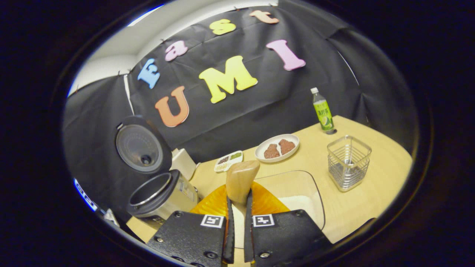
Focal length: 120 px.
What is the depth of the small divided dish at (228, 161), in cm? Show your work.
Real size ≈ 17.2 cm
Edges: (213, 169), (243, 154)
Apparent size = sqrt((243 - 213)^2 + (169 - 154)^2) = 34 px
Depth = focal length * real size / apparent size = 120 * 17.2 / 34 = 60.7 cm
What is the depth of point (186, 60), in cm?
66.6
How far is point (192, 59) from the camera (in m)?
0.662
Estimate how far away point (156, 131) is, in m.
0.299
